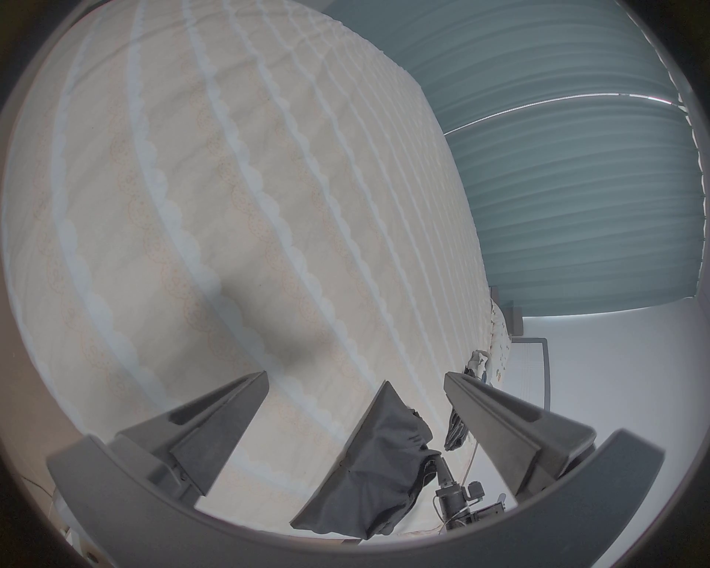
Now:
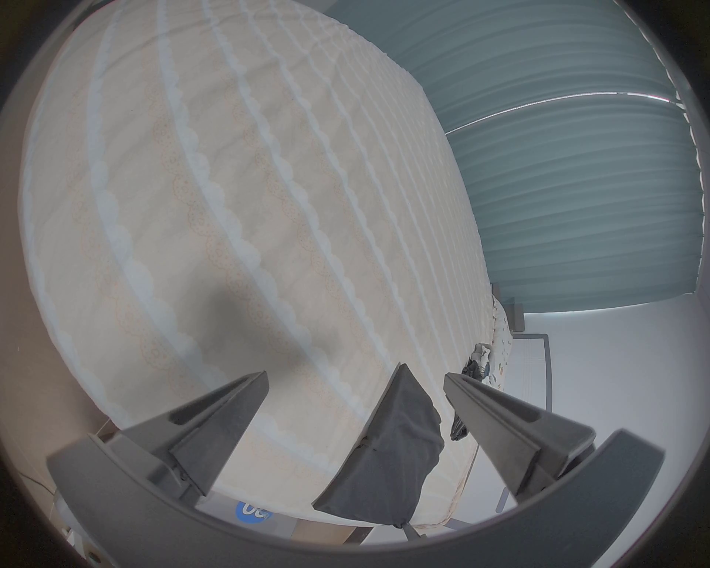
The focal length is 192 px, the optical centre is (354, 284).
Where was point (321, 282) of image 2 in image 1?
[294, 305]
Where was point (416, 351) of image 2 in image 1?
[406, 368]
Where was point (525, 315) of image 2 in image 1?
[524, 319]
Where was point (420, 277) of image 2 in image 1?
[412, 289]
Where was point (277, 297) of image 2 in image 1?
[242, 326]
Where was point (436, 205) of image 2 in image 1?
[432, 209]
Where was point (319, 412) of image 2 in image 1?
[295, 441]
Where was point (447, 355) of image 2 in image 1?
[441, 366]
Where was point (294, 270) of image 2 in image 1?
[261, 295]
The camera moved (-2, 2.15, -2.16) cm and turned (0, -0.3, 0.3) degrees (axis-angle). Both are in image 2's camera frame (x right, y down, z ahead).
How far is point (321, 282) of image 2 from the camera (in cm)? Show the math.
Same point in image 1: (294, 305)
Lens distortion: small
With the camera's turn undone = (294, 305) rotated by (0, 0.3, -0.3) degrees = (295, 305)
Parallax in x = 295 − 321 = -26 px
Pixels from centre = 295 − 354 = -59 px
Depth = (focal length × move right − pixels from centre × move ahead) / parallax = (192 × (-2) − (-59) × (-2.16)) / (-26) = (-384 − 127.44) / (-26) = -511.44 / (-26) = 19.7 cm
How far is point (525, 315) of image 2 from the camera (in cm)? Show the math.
Same point in image 1: (524, 319)
Lens distortion: too large to triangulate
Depth by eye ≈ 141.7 cm
